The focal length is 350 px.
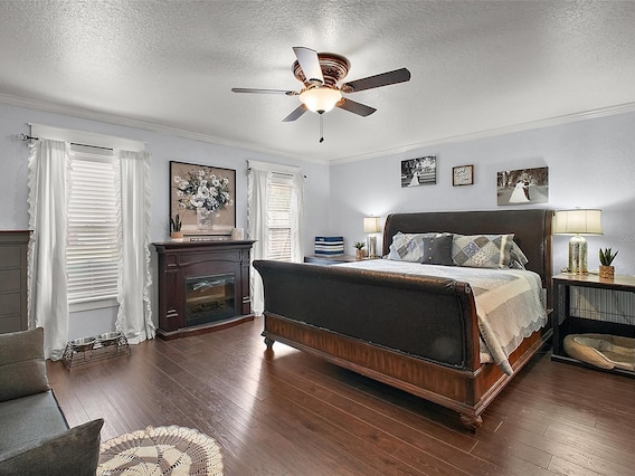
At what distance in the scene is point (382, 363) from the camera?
8.91ft

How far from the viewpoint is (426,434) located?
7.33 ft

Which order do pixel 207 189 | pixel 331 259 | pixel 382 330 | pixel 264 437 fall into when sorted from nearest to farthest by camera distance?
pixel 264 437
pixel 382 330
pixel 207 189
pixel 331 259

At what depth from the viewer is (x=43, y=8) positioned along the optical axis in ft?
6.30

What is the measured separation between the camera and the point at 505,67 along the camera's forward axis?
2.77 metres

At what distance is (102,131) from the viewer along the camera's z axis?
3.78 metres

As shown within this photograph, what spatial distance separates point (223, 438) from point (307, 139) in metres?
3.77

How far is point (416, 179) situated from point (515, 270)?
2.03 meters

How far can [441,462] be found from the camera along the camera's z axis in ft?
6.46

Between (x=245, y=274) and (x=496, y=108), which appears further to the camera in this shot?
(x=245, y=274)

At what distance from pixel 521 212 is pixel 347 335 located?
9.01 ft

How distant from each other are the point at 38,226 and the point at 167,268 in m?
1.32

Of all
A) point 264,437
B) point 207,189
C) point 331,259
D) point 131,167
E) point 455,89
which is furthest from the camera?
point 331,259

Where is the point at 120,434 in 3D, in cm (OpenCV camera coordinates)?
(-126, 126, 217)

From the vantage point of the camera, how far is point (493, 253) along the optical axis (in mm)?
3938

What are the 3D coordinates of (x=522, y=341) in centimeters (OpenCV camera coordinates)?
(178, 90, 310)

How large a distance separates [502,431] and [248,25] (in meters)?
3.02

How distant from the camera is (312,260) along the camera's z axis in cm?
574

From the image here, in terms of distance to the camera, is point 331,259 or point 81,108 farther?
point 331,259

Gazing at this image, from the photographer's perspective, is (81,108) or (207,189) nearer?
(81,108)

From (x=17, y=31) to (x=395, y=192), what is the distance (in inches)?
183

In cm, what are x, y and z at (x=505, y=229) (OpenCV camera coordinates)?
(226, -10, 428)

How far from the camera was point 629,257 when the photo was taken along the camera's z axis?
3.67 metres
